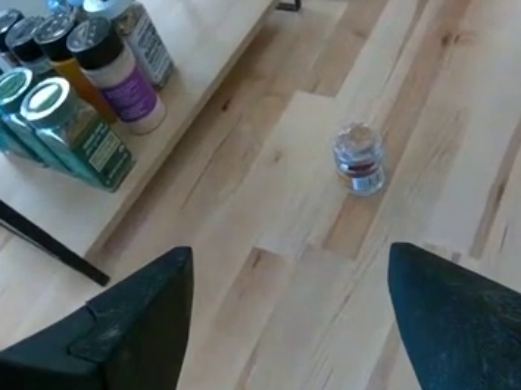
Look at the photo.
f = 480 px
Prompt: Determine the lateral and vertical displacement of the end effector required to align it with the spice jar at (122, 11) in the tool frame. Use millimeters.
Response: The gripper should go 123 millimeters left and 56 millimeters up.

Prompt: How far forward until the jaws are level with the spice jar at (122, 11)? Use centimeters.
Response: About 37.6 centimeters along the axis.

